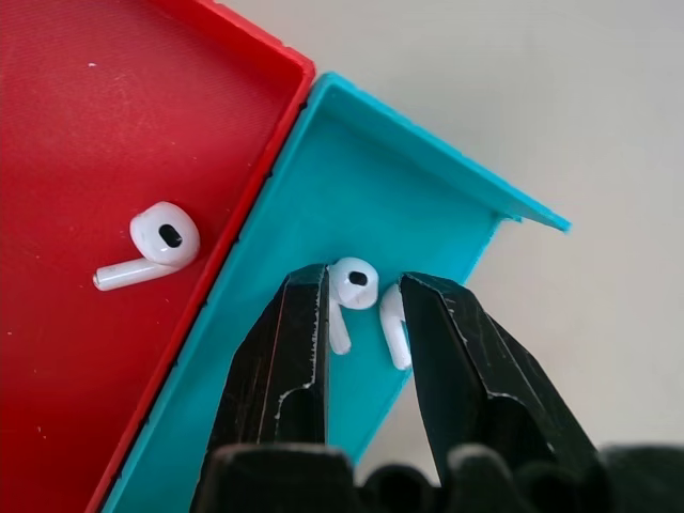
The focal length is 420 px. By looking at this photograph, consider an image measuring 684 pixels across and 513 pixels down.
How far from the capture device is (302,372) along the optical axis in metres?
0.062

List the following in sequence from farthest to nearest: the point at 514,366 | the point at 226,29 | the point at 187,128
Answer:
the point at 187,128
the point at 226,29
the point at 514,366

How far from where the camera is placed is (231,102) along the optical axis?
114mm

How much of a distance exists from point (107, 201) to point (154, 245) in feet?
0.068

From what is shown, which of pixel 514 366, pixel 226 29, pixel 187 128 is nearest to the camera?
pixel 514 366

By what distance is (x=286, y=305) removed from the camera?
0.077 meters

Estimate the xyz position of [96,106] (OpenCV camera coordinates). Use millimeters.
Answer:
(-62, -39, 108)

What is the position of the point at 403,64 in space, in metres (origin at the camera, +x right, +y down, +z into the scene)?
(0.019, -0.054, 0.120)

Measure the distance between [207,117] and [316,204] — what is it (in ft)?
0.126

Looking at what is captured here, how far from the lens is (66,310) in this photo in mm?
118

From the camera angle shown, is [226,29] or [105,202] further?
[105,202]

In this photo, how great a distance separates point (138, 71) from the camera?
0.108m

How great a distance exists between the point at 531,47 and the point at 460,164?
0.191ft

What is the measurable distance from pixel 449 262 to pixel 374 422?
60 millimetres

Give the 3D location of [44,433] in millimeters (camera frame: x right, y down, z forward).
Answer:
(-87, 53, 125)

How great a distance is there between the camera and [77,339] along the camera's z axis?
0.120 m

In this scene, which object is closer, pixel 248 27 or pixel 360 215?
pixel 248 27

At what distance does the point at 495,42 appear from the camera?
125 mm

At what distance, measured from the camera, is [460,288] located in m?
0.083

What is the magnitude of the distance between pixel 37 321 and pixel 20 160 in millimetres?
44

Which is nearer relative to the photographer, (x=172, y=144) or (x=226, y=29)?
(x=226, y=29)

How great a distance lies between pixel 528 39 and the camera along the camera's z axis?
0.416ft

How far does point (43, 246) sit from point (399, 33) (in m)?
0.114
